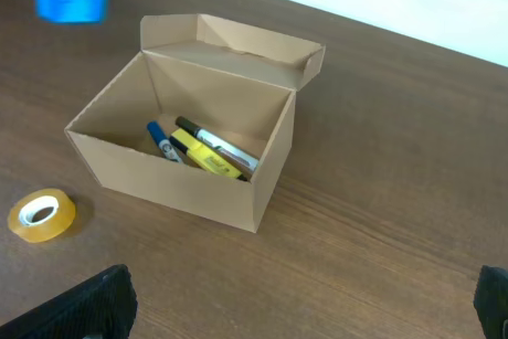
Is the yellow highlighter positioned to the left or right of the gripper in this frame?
left
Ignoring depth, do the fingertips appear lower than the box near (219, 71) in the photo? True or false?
true
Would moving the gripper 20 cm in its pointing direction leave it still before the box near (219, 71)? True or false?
true
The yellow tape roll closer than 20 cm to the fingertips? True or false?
false
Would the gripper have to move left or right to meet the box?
left
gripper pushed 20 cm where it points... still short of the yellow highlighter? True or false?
true
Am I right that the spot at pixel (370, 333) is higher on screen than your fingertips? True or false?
false
